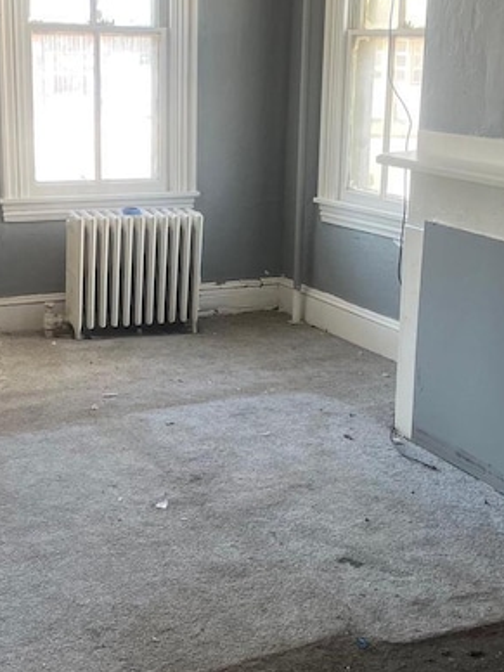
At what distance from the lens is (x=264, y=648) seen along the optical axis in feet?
8.78

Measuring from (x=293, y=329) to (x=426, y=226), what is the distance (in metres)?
1.87

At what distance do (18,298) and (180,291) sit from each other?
829 mm

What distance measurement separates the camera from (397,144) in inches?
197

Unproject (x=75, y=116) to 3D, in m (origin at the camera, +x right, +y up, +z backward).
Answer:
(-0.89, 1.10, -5.42)

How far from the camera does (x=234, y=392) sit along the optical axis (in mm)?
4647

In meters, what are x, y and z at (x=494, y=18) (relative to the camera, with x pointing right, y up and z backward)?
(0.80, 1.05, -3.57)

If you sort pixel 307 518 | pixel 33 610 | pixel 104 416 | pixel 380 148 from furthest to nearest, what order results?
pixel 380 148, pixel 104 416, pixel 307 518, pixel 33 610

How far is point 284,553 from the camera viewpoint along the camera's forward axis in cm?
317

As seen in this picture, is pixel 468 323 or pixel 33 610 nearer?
pixel 33 610

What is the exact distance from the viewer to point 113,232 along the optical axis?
5.30 meters

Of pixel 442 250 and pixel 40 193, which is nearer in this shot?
pixel 442 250

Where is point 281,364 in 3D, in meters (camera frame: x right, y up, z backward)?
(0.14, -0.13, -5.07)

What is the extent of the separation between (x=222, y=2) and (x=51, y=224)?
4.75ft

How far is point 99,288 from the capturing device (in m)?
5.39

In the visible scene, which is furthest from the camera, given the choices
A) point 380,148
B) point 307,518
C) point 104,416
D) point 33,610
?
point 380,148

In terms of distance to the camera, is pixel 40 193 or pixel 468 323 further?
pixel 40 193

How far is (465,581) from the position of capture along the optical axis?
9.99 feet

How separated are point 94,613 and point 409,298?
1.79m

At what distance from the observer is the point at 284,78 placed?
580 centimetres

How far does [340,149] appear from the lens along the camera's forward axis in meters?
5.42

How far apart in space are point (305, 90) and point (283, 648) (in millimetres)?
3552

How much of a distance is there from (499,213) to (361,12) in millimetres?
2036
